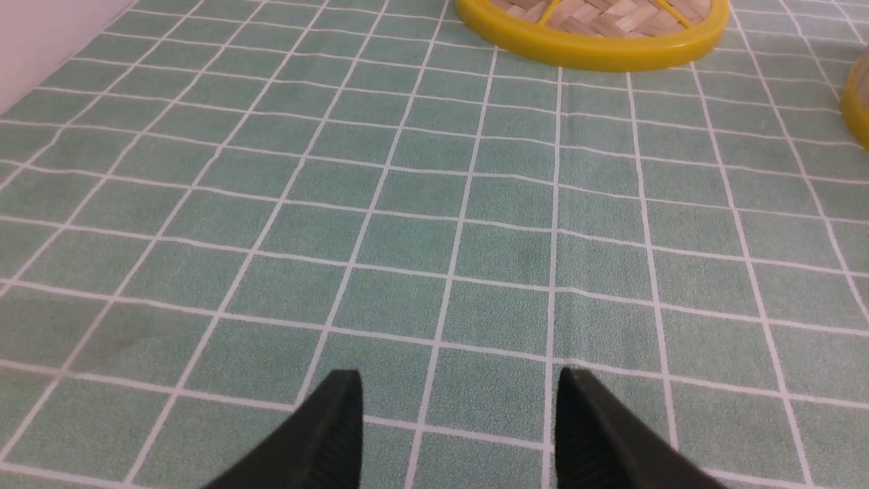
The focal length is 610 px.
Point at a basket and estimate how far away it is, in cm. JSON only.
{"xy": [586, 34], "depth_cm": 44.2}
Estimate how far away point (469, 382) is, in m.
0.249
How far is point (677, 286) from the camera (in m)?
0.289
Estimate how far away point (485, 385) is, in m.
0.248
